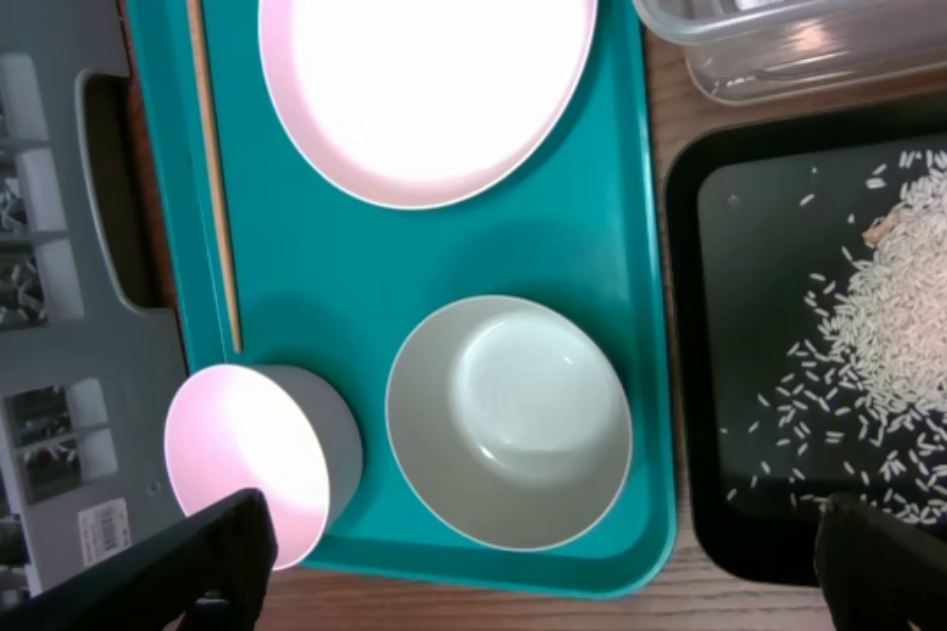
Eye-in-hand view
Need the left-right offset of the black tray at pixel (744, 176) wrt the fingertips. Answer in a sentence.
Seen from the wrist camera, the black tray at pixel (744, 176) is offset from the fingertips by 9.0 cm to the right.
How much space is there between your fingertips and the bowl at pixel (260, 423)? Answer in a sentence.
The distance from the fingertips to the bowl at pixel (260, 423) is 31.8 cm.
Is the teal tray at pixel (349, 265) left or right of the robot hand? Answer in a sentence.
The side of the gripper that the teal tray at pixel (349, 265) is on is the left.
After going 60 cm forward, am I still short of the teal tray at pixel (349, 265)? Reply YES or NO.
NO
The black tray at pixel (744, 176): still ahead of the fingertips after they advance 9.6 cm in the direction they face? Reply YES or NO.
YES
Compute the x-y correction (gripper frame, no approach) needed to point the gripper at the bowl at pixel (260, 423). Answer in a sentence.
To line the gripper up with the bowl at pixel (260, 423) in its own frame, it should move 17.9 cm to the left and 14.0 cm down.
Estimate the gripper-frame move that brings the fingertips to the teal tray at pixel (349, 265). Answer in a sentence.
In the end effector's frame, the offset from the fingertips to the teal tray at pixel (349, 265) is 11.4 cm to the left, 4.1 cm down and 24.0 cm forward.
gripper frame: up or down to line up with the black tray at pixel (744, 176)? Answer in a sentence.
In the gripper frame, pointing straight at the black tray at pixel (744, 176) requires the gripper to move up.
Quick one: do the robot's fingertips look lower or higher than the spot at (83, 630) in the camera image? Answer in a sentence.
The robot's fingertips are higher in the camera image.
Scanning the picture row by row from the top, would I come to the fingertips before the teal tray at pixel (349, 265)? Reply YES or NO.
NO.
